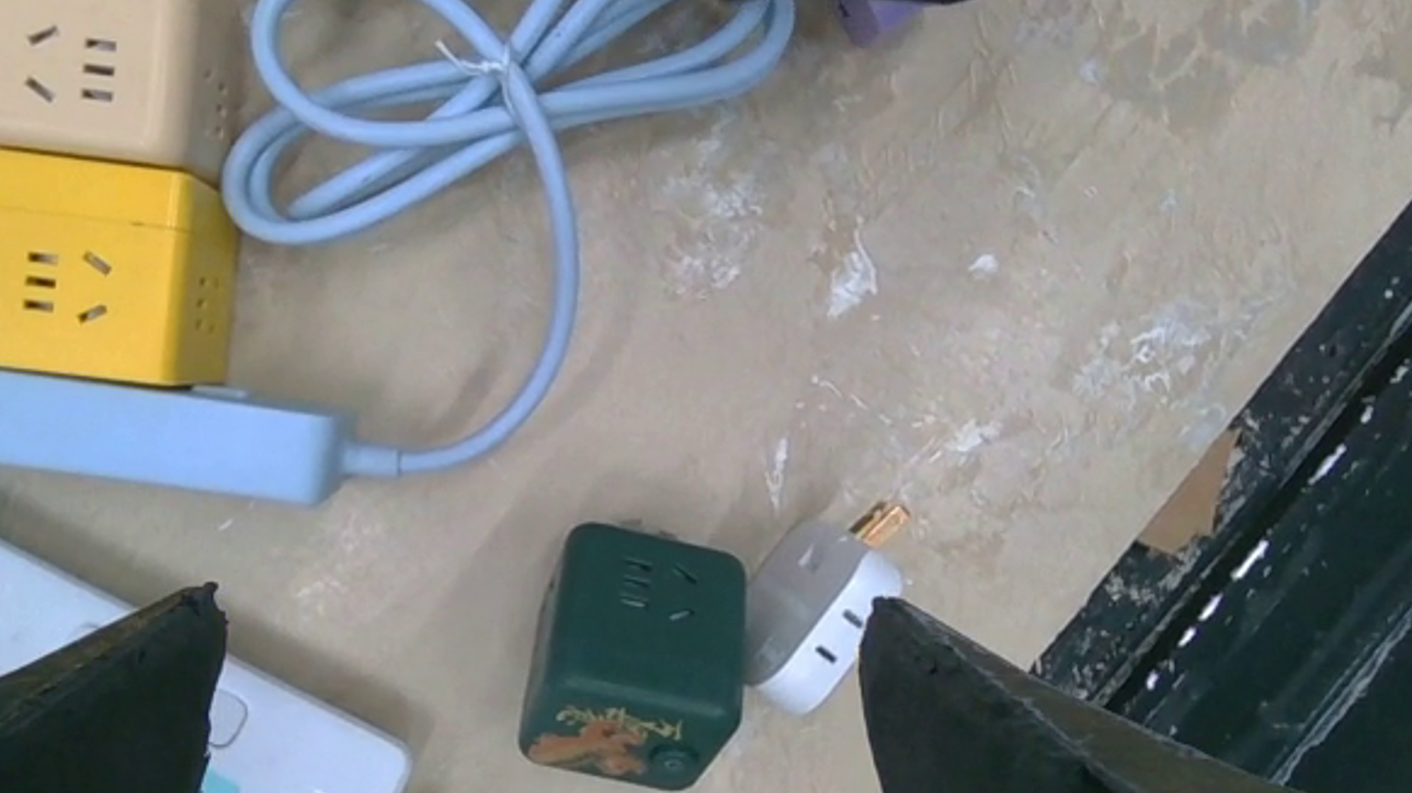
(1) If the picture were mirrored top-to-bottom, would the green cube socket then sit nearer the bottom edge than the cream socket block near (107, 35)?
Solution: no
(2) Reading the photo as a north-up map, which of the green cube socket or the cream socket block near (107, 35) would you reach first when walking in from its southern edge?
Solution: the green cube socket
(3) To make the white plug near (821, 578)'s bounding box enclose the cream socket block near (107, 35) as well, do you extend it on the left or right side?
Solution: left
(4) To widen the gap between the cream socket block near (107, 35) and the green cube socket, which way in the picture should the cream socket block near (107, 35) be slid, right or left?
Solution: left
